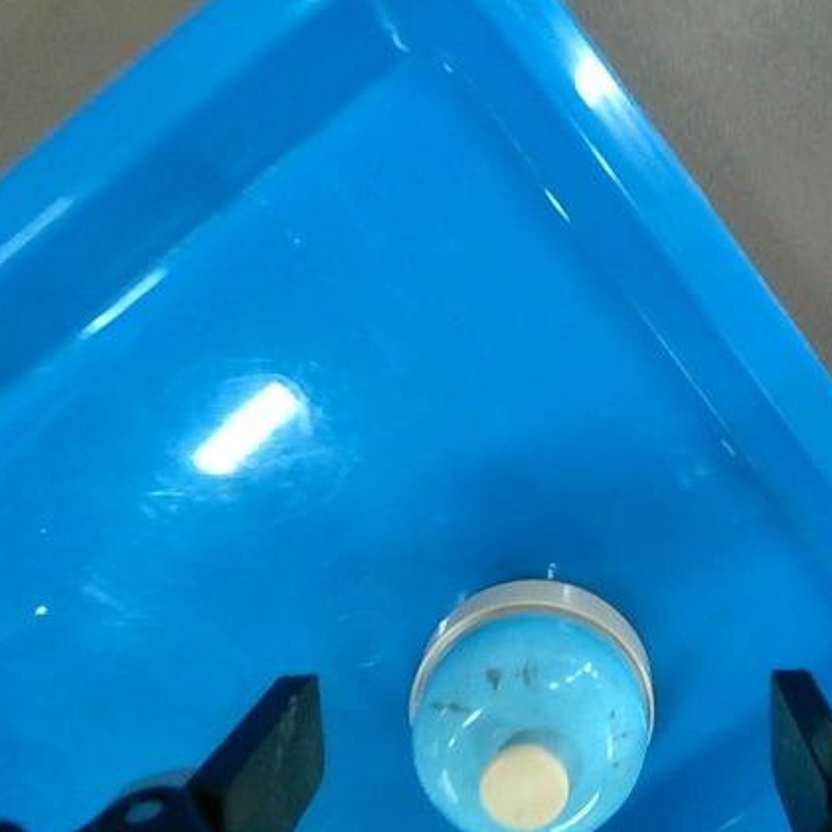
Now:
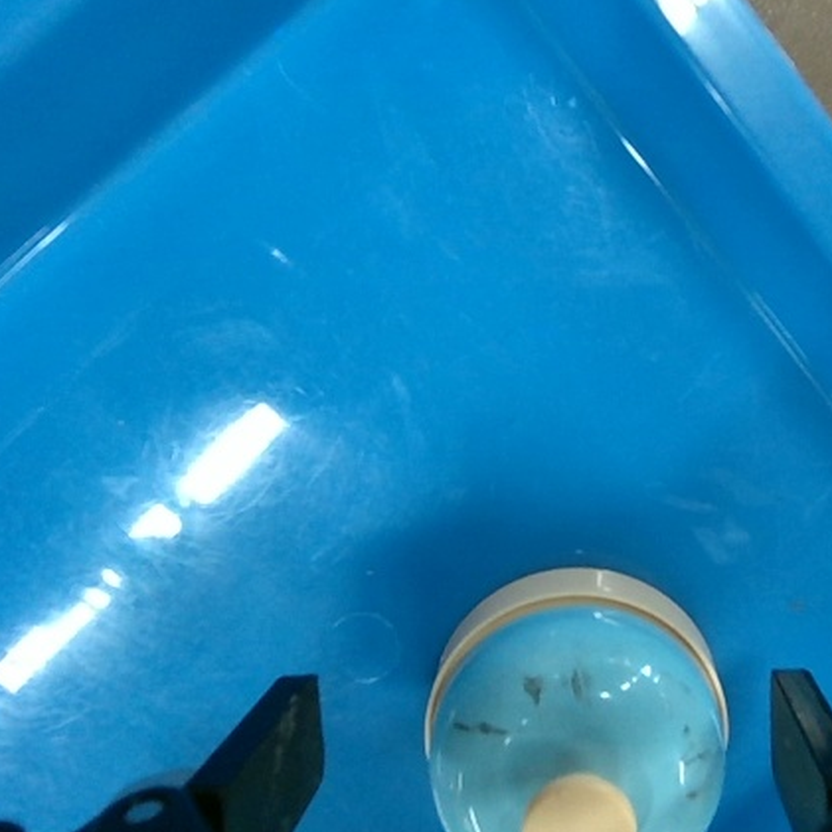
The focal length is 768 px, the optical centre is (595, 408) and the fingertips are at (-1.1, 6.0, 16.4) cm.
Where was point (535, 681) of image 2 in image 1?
[495, 671]
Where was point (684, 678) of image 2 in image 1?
[614, 673]
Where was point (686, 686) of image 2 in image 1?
[615, 680]
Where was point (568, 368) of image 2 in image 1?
[529, 414]
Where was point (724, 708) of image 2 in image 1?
[652, 697]
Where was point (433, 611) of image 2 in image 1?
[420, 611]
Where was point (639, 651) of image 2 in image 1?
[578, 650]
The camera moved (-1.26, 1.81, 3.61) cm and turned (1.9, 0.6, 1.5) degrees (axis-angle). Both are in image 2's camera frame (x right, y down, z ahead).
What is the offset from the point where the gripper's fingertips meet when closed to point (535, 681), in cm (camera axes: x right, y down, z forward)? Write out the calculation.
Same point in image 1: (495, 671)
Lens distortion: small
Without the rotation = (495, 671) rotated by (-1.9, -0.6, -1.5) degrees = (493, 703)
Parallax in x = 493 - 535 = -42 px
Pixels from centre = 493 - 595 = -102 px
Depth = (focal length · move right - pixels from centre · move ahead) / parallax = (768 · (-1.26) - (-102) · 3.61) / (-42) = (-967.68 - (-368.22)) / (-42) = -599.46 / (-42) = 14.3 cm
Right of the camera = (x - centre x) · depth / focal length = (535 - 595) · 14.3 / 768 = -1.1 cm
Down from the camera = (y - centre y) · depth / focal length = (681 - 408) · 14.3 / 768 = 5.1 cm
Offset = (right, down, depth) - fingertips = (-1.1, 5.1, 14.3) - (-1.1, 6.0, 16.4) = (0.0, -0.9, -2.1) cm
Is that point where the fingertips would close? maybe
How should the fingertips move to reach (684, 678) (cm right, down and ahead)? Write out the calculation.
Same point in image 1: (614, 673)
Lens distortion: small
Without the rotation = (614, 673) rotated by (-1.9, -0.6, -1.5) degrees = (613, 701)
Parallax in x = 613 - 684 = -71 px
Pixels from centre = 613 - 595 = 18 px
Depth = (focal length · move right - pixels from centre · move ahead) / parallax = (768 · (-1.26) - 18 · 3.61) / (-71) = (-967.68 - 64.98) / (-71) = -1032.66 / (-71) = 14.5 cm
Right of the camera = (x - centre x) · depth / focal length = (684 - 595) · 14.5 / 768 = 1.7 cm
Down from the camera = (y - centre y) · depth / focal length = (678 - 408) · 14.5 / 768 = 5.1 cm
Offset = (right, down, depth) - fingertips = (1.7, 5.1, 14.5) - (-1.1, 6.0, 16.4) = (2.8, -0.9, -1.9) cm
Is that point where the fingertips would close? maybe
